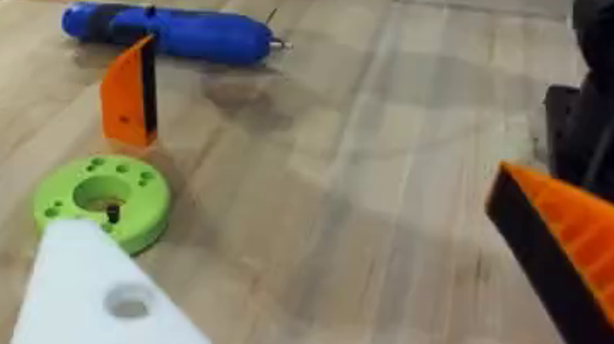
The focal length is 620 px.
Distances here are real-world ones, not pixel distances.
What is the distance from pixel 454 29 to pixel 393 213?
1.063ft

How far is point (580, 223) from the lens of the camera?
0.19 meters

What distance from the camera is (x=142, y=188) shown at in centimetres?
40.0

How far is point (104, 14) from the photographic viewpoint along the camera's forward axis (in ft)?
1.88

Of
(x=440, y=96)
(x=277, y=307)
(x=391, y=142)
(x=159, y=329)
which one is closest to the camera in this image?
(x=159, y=329)

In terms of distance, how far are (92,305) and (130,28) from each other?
0.49 m

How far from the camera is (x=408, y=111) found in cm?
55.2

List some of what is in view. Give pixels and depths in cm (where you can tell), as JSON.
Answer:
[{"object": "plain white holder", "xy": [92, 332], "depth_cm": 12.0}, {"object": "blue screwdriver", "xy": [166, 31]}]

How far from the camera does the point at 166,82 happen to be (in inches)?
21.66

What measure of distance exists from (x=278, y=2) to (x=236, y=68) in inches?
6.64

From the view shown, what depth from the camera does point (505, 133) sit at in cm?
53.9

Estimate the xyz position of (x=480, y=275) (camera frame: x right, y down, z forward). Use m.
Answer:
(0.104, 0.063, 0.406)

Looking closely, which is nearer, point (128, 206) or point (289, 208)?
point (128, 206)

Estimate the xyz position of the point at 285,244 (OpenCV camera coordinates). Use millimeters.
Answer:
(-15, 47, 405)

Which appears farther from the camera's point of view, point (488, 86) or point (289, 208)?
point (488, 86)

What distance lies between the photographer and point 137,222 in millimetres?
374

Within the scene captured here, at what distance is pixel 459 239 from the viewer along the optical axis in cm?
43.1

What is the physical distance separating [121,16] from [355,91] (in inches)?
9.09
